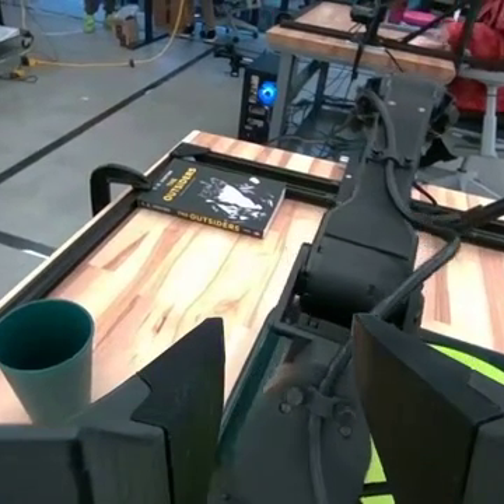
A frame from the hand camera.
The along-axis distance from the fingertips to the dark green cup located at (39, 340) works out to 10.4 in.
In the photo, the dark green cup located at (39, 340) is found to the left of the gripper.
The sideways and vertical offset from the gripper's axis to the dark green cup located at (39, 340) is 7.8 in to the left and 6.2 in down.
